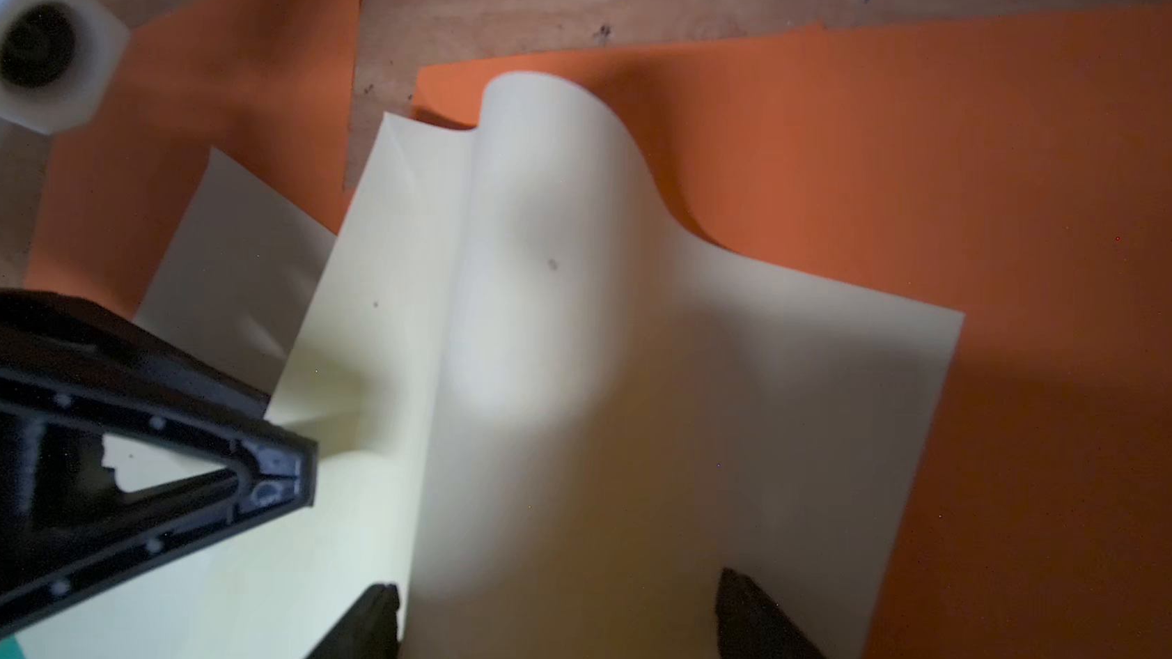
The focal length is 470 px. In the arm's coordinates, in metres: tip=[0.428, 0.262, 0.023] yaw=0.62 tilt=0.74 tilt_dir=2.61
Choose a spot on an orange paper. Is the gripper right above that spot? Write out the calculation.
Orange paper: at (972, 167)
Spot straight below the gripper: (549, 606)
Gap right in the image ~ 0.085 m
Gap up in the image ~ 0.082 m
Image right, in the arm's axes = (cos(yaw), sin(yaw)) = (cos(0.62), sin(0.62)) = (0.814, 0.581)
Image up, in the arm's axes = (-sin(yaw), cos(yaw)) = (-0.581, 0.814)
Move = gap right * image right + gap up * image up = 0.085 * (0.814, 0.581) + 0.082 * (-0.581, 0.814) = (0.022, 0.116) m
Target = tip + move = (0.428, 0.262) + (0.022, 0.116) = (0.450, 0.378) m
Distance to move = sqrt(0.022**2 + 0.116**2) = 0.118 m
Lined up (within 0.02 m)? 0.118 >= 0.02, so no
